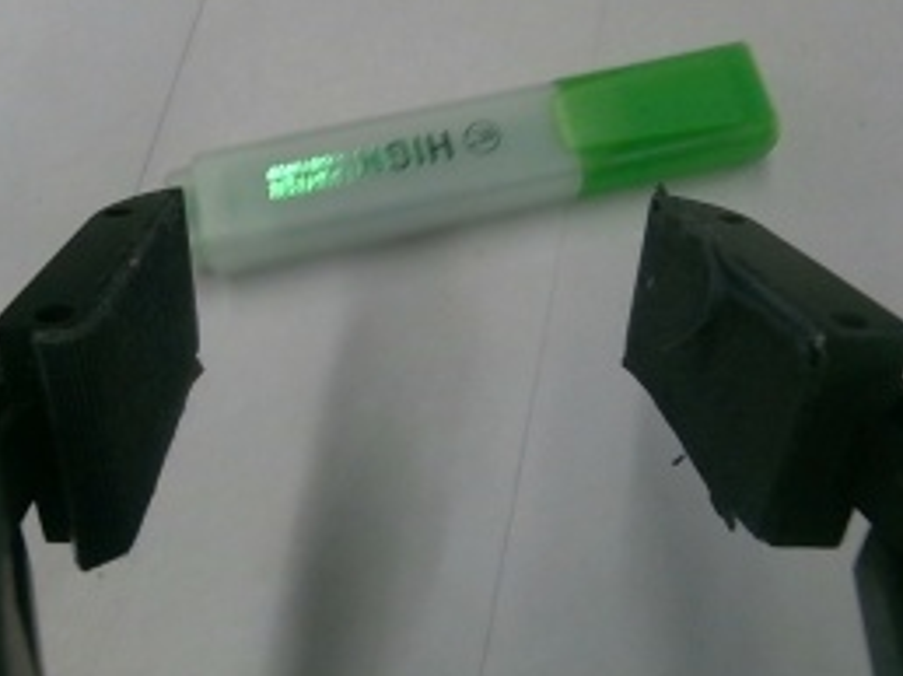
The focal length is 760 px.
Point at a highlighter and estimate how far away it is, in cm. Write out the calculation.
Location: (481, 159)
Edge pixels: (465, 100), (490, 217)
Size in pixels = sqrt((490 - 465)^2 + (217 - 100)^2) = 120 px
Physical size: about 2.5 cm
Depth = focal length * physical size / size in pixels = 760 * 2.5 / 120 = 15.8 cm
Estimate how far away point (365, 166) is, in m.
0.15
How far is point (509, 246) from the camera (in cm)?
15.6
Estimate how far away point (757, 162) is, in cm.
15.8
